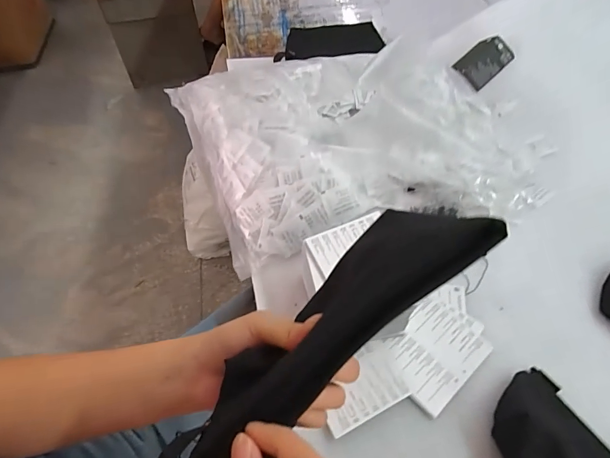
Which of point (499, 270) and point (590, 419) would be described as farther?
point (499, 270)

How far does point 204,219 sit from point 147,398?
3.210 feet

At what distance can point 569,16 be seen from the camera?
648 millimetres

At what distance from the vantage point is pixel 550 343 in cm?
41.3

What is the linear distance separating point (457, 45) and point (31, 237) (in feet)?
5.238

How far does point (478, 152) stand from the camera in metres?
0.542

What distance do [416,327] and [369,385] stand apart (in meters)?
0.084

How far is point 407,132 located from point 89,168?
1535 millimetres

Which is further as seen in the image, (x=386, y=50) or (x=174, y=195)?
(x=174, y=195)

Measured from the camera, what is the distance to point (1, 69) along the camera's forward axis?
220.1 centimetres

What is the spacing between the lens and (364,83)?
579mm

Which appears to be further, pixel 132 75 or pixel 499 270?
pixel 132 75

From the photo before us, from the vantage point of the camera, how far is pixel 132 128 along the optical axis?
1982 mm

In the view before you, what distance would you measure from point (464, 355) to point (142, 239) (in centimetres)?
126.3

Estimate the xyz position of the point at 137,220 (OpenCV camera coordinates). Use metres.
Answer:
(-0.651, -0.033, 1.488)

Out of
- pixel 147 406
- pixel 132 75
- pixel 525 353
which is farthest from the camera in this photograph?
pixel 132 75

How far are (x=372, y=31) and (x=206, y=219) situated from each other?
733 millimetres

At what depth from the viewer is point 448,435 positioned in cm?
35.4

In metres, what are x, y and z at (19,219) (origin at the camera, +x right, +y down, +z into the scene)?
(-1.145, -0.038, 1.539)

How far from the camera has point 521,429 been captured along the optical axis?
1.058 ft

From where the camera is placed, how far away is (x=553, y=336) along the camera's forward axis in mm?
418

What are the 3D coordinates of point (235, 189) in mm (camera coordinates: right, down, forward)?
(-90, -51, 496)

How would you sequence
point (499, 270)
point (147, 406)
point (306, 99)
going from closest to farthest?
point (147, 406) < point (499, 270) < point (306, 99)
